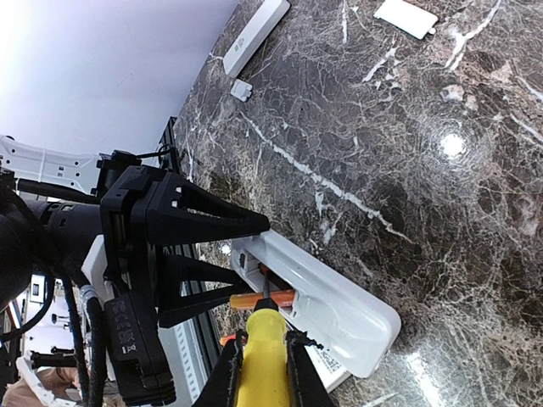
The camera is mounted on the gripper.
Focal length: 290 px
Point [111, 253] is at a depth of 15.0cm.
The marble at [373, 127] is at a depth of 19.7cm.
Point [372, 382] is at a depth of 15.8cm.
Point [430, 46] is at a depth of 16.1cm.
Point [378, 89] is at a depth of 19.6cm.
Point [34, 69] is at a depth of 44.5cm.
